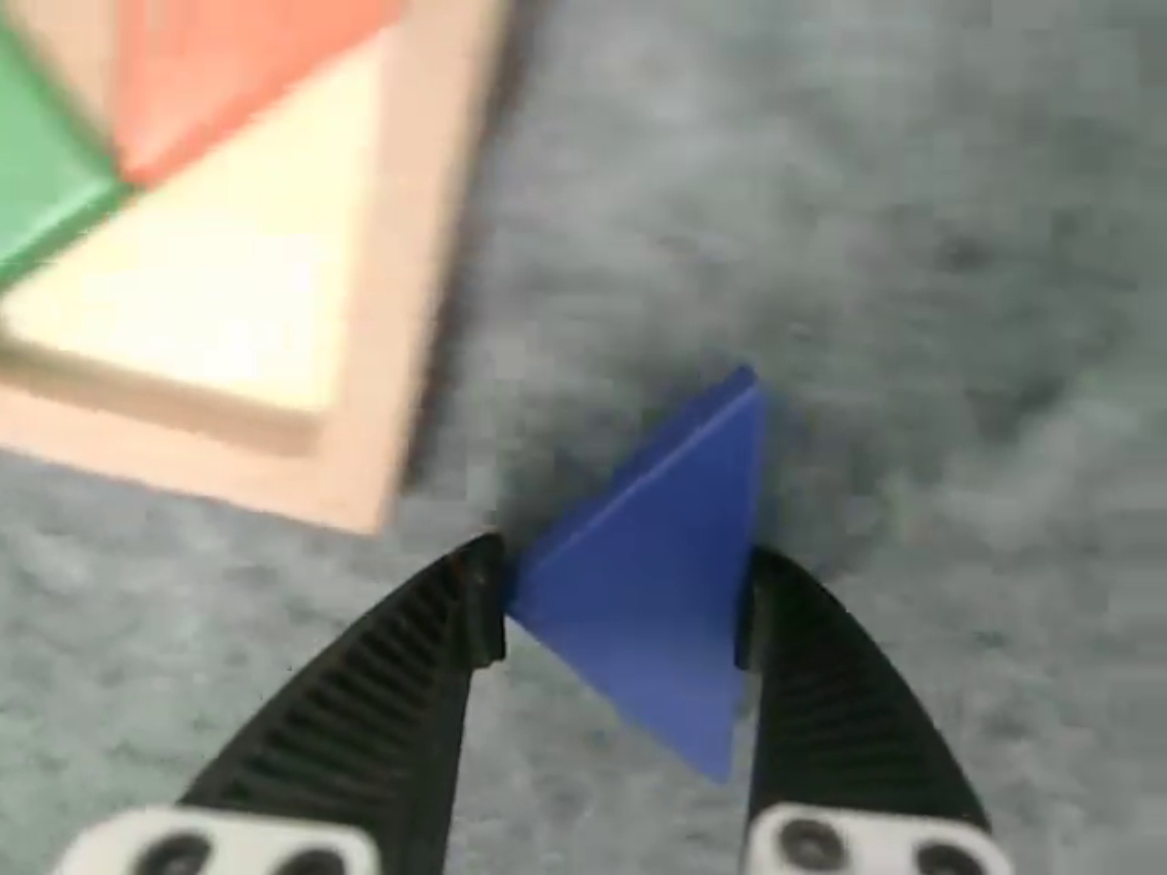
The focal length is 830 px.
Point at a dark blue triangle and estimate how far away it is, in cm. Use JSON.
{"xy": [657, 604], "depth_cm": 11.4}
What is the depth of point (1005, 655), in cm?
12.6
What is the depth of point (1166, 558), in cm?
11.7
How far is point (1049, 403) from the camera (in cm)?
10.8
